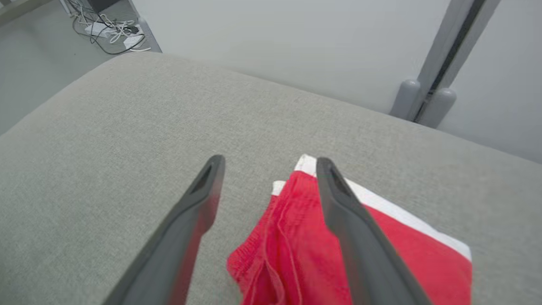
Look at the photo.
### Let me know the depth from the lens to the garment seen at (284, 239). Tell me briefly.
Close to 6.3 in.

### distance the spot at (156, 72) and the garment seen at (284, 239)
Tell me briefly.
Roughly 15.8 in in a straight line.

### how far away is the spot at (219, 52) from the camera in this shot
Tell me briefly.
Maybe 31.4 in.

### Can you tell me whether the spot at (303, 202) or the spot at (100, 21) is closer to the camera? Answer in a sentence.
The nearer one is the spot at (303, 202).

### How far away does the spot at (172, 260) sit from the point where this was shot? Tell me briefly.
2.4 in from the camera.

